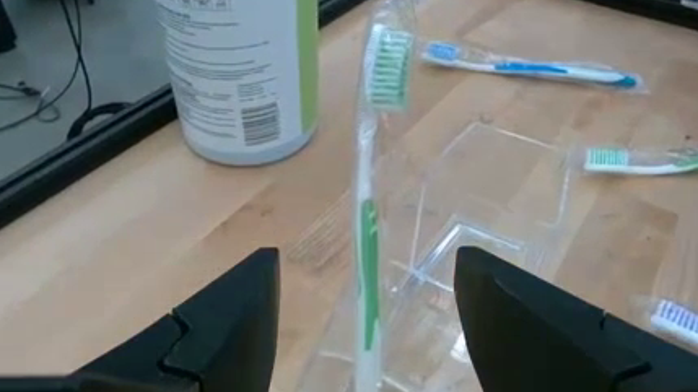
**Question:** Compute the distance between the fingertips and the toothbrush at (440, 54). Answer in centimetres. Round it.
**Answer:** approx. 40 cm

